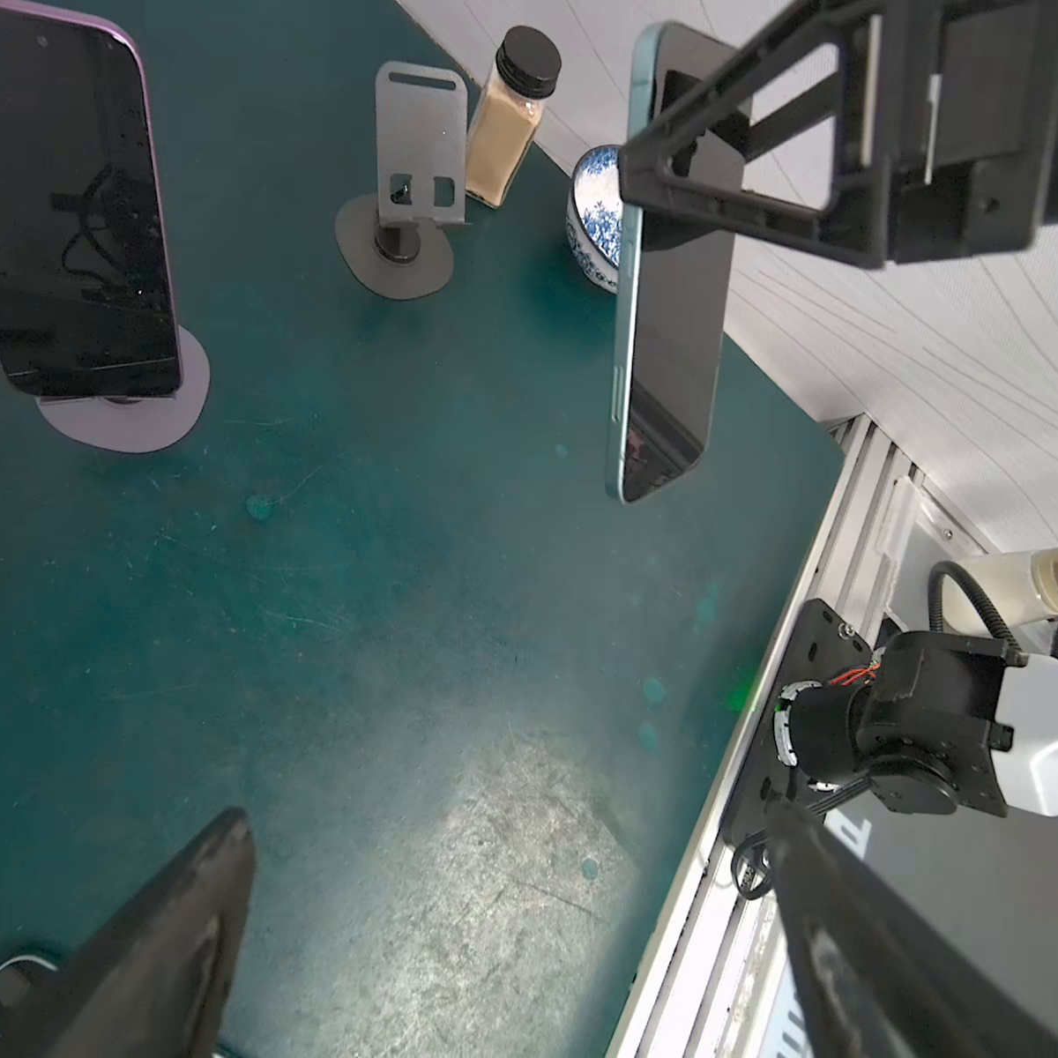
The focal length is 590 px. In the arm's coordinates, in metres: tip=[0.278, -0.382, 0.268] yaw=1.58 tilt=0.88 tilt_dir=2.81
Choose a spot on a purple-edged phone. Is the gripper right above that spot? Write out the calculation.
Purple-edged phone: pixel (18, 78)
Going straight down, the gripper lands at: (324, 774)
Error right in the picture ≈ -0.135 m
Error up in the picture ≈ 0.211 m
Picture right, in the arm's axes = (cos(yaw), sin(yaw)) = (cos(1.58), sin(1.58)) = (-0.009, 1.000)
Picture up, in the arm's axes = (-sin(yaw), cos(yaw)) = (-1.000, -0.009)
Move = error right × picture right + error up × picture up = -0.135 × (-0.009, 1.000) + 0.211 × (-1.000, -0.009) = (-0.210, -0.137) m
Goal = tip + move = (0.278, -0.382) + (-0.210, -0.137) = (0.068, -0.519) m
Length of the move = √((-0.210)² + (-0.137)²) = 0.251 m
Lined up (within 0.02 m)? 0.251 ≥ 0.02, so no
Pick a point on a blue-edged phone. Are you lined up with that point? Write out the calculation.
Blue-edged phone: pixel (675, 258)
Going straight down, the gripper lands at: (324, 774)
Error right in the picture ≈ 0.078 m
Error up in the picture ≈ 0.161 m
Picture right, in the arm's axes = (cos(yaw), sin(yaw)) = (cos(1.58), sin(1.58)) = (-0.009, 1.000)
Picture up, in the arm's axes = (-sin(yaw), cos(yaw)) = (-1.000, -0.009)
Move = error right × picture right + error up × picture up = 0.078 × (-0.009, 1.000) + 0.161 × (-1.000, -0.009) = (-0.162, 0.077) m
Goal = tip + move = (0.278, -0.382) + (-0.162, 0.077) = (0.116, -0.305) m
Length of the move = √((-0.162)² + 0.077²) = 0.179 m
Lined up (within 0.02 m)? 0.179 ≥ 0.02, so no
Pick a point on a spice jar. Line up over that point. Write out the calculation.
Spice jar: pixel (529, 60)
Going straight down, the gripper lands at: (324, 774)
Error right in the picture ≈ 0.078 m
Error up in the picture ≈ 0.399 m
Picture right, in the arm's axes = (cos(yaw), sin(yaw)) = (cos(1.58), sin(1.58)) = (-0.009, 1.000)
Picture up, in the arm's axes = (-sin(yaw), cos(yaw)) = (-1.000, -0.009)
Move = error right × picture right + error up × picture up = 0.078 × (-0.009, 1.000) + 0.399 × (-1.000, -0.009) = (-0.400, 0.074) m
Goal = tip + move = (0.278, -0.382) + (-0.400, 0.074) = (-0.122, -0.308) m
Length of the move = √((-0.400)² + 0.074²) = 0.407 m
Already lined up (within 0.02 m)? 0.407 ≥ 0.02, so no
